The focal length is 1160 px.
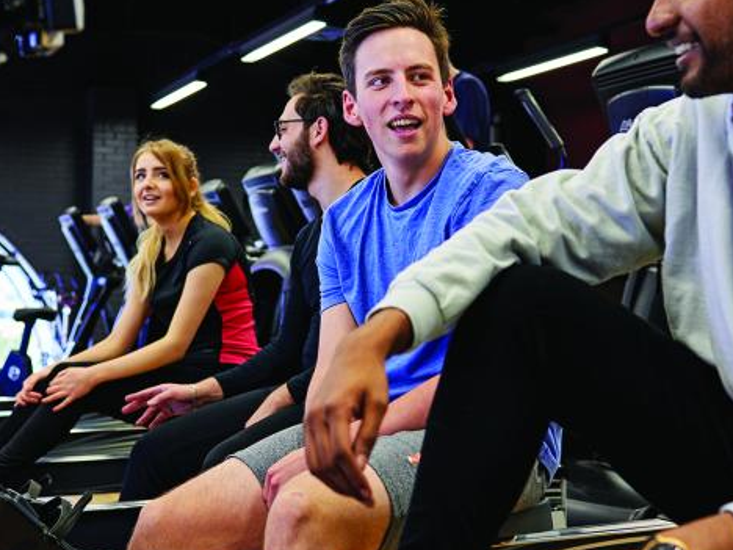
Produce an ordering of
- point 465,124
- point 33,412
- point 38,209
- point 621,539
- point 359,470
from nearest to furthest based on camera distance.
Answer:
point 359,470
point 621,539
point 465,124
point 33,412
point 38,209

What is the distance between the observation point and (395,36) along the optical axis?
2.25 metres

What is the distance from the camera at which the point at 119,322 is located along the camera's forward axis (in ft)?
12.7

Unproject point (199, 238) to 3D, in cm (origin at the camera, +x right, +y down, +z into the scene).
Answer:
(-52, -11, 362)

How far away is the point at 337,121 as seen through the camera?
2996mm

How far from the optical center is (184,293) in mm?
3554

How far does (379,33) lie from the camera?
89.3 inches

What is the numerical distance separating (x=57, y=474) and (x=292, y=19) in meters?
7.03

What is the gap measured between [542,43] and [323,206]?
9811 millimetres

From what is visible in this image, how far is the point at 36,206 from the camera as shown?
12.1m

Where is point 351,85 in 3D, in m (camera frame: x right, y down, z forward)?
(-0.03, -0.39, 2.43)

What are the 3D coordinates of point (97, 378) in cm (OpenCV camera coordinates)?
(-83, 32, 353)

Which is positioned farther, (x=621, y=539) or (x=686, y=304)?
(x=621, y=539)

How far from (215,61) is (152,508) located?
9601 mm

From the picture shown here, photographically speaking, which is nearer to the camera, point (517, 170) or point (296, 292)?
point (517, 170)

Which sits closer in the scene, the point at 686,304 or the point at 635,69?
the point at 686,304

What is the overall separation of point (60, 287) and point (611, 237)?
10.3 meters

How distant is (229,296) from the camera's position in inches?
145

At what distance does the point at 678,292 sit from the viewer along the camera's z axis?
1429 mm

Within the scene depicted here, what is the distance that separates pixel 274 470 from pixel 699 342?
32.5 inches

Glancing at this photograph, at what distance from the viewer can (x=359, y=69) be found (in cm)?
229

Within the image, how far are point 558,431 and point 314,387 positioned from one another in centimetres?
86

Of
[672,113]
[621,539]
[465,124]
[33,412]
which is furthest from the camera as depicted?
[33,412]
